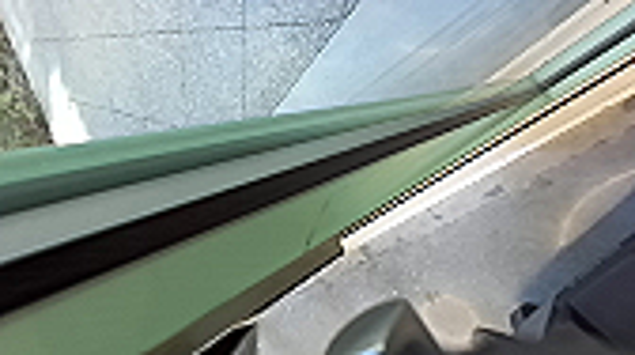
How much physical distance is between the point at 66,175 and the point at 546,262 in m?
1.150

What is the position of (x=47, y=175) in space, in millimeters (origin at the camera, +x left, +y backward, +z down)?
(104, -132, -1)

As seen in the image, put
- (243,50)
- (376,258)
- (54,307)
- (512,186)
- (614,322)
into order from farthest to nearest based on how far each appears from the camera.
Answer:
1. (376,258)
2. (243,50)
3. (512,186)
4. (614,322)
5. (54,307)

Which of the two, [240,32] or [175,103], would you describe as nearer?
[240,32]

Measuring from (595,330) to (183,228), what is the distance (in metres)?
0.946

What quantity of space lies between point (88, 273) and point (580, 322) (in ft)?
3.211

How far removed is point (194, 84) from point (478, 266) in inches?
47.36

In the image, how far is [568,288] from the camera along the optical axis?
2.495ft

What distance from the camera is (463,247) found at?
111.3 centimetres

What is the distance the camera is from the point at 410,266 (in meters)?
1.262

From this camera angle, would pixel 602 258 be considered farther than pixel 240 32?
No

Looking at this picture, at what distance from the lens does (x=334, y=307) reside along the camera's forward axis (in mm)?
1580

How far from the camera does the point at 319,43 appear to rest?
1.011 m

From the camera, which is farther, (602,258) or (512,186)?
(512,186)

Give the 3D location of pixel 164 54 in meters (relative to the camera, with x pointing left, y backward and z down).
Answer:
(0.596, -1.336, -0.484)

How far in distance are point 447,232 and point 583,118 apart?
19.53 inches

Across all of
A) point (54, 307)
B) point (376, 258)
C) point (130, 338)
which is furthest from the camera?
point (376, 258)

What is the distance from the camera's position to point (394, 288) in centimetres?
133.6

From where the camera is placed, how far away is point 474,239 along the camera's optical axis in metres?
1.083

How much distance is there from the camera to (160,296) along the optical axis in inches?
5.49

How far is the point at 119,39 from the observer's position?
1460 mm

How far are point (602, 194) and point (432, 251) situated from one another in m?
0.508

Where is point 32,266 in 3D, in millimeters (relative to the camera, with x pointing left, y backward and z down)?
(89, -107, 28)
